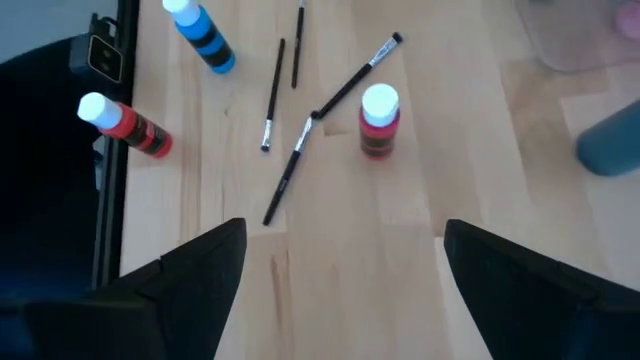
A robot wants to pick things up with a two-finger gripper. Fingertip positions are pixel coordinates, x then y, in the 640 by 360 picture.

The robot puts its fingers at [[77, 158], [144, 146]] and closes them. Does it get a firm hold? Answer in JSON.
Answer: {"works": false, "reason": "misses"}

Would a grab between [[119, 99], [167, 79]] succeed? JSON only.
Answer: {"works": false, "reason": "finger_hits_object"}

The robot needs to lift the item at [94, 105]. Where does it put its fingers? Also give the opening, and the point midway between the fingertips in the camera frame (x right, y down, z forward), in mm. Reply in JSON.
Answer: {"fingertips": [[102, 145], [134, 97]], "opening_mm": 55, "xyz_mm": [-192, -54, 309]}

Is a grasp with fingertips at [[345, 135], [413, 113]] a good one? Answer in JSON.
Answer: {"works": true}

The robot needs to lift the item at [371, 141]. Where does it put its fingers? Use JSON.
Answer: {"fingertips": [[347, 119], [411, 120]]}

